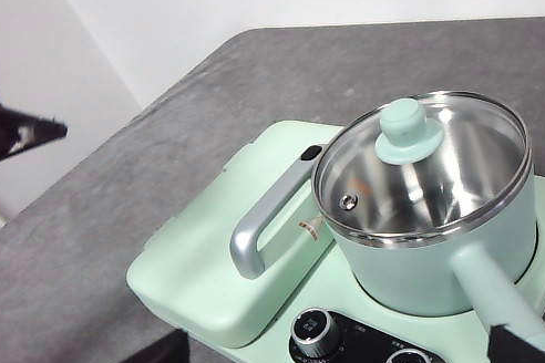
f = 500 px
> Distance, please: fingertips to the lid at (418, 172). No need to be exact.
239 mm.
